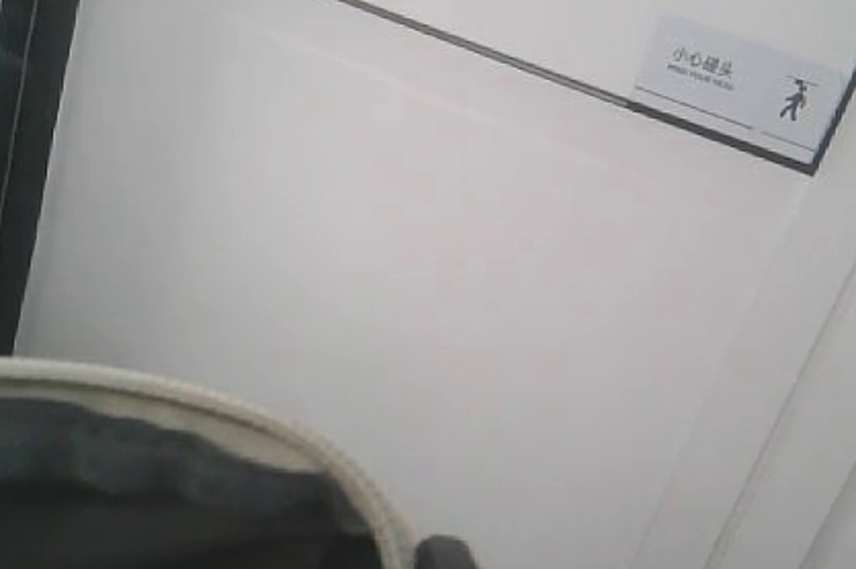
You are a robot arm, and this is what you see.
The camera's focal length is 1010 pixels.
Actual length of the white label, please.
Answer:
Approximately 13.4 cm.
